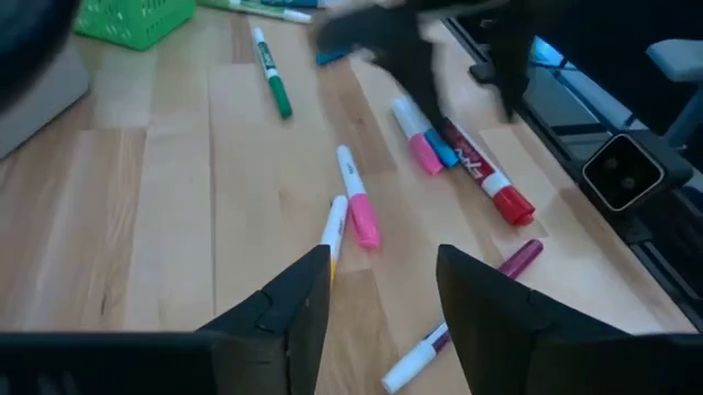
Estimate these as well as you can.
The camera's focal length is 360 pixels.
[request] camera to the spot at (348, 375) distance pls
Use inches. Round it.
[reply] Depth: 7 inches.
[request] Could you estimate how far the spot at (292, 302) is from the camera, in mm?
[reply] That's 70 millimetres.
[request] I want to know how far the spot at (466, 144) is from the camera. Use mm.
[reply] Around 270 millimetres.
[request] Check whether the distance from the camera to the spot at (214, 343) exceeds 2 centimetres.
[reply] Yes
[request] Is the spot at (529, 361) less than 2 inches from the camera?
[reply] No
